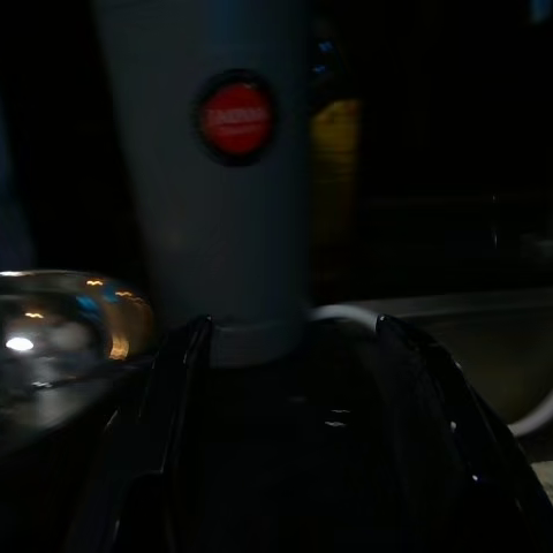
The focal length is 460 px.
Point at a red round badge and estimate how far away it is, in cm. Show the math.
Location: (236, 118)
Edges: (236, 72), (236, 164)
Apparent size = 164 - 72 = 92 px
Actual size ≈ 4.6 cm
Depth = focal length × actual size / apparent size = 460 × 4.6 / 92 = 23.0 cm
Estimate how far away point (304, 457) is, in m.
0.245
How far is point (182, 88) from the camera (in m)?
0.234
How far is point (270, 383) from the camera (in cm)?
29.9
